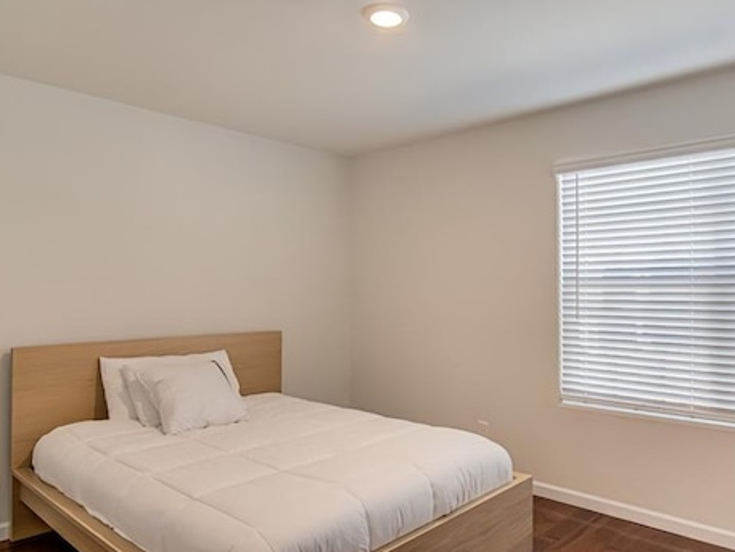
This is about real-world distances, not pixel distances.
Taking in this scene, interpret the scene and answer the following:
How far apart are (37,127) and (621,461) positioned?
3.73 metres

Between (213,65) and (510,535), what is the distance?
105 inches

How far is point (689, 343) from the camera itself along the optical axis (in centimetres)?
285

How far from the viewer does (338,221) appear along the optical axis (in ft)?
15.4

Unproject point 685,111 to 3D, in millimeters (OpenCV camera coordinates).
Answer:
(1681, -864, 2878)

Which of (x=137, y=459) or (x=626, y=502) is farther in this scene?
(x=626, y=502)

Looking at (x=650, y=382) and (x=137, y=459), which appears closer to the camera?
(x=137, y=459)

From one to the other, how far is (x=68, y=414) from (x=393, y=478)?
2006mm

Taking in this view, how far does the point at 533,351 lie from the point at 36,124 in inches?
123

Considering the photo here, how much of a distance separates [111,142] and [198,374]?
4.82 ft

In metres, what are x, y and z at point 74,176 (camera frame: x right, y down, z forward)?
(-1.64, -0.56, 3.33)

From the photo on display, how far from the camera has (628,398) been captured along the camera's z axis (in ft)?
10.1

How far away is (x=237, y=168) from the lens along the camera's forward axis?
13.2ft

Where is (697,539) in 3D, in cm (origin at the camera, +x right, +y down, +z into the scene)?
(173, 138, 275)

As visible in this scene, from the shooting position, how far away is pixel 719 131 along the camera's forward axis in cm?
275

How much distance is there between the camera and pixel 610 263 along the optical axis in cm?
319

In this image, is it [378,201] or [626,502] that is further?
[378,201]

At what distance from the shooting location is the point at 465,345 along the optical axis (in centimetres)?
389

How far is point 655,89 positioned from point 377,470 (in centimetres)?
249

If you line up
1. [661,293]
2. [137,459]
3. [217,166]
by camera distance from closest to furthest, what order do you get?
1. [137,459]
2. [661,293]
3. [217,166]

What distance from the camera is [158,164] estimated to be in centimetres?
365

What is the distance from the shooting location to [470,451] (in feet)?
8.21

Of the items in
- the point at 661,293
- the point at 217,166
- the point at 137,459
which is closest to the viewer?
the point at 137,459
